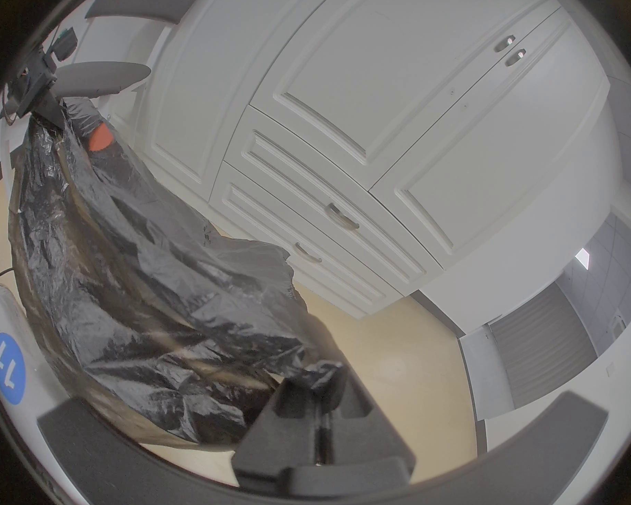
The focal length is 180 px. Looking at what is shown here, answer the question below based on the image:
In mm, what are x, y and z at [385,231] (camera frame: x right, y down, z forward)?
(209, -63, 507)

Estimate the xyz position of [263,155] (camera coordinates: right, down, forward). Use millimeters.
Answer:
(-143, -265, 443)

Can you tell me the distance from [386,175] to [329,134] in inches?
7.01

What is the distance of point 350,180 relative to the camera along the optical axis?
445 mm

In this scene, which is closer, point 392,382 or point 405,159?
point 405,159

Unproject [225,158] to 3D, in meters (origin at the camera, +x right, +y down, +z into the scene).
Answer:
(-0.266, -0.279, 0.461)

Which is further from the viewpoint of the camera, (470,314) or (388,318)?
(470,314)

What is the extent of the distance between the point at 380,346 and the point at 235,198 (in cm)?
90.7

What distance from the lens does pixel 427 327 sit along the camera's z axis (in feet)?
4.139

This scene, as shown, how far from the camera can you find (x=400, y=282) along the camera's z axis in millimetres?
606

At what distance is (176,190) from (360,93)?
680mm

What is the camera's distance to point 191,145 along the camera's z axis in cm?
44.6

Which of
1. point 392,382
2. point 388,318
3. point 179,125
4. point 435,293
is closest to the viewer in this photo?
point 179,125

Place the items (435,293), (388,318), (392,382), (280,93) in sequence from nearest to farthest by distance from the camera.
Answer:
(280,93) → (392,382) → (388,318) → (435,293)

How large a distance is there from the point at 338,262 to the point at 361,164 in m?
0.322

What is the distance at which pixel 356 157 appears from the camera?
409mm

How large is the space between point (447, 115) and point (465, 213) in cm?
27.6

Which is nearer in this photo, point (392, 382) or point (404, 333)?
point (392, 382)

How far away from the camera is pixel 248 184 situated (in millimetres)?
499

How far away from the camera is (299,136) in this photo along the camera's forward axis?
0.400 metres

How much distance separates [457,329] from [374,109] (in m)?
2.222

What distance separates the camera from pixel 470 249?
47.4cm

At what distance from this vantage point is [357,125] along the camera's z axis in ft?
1.193
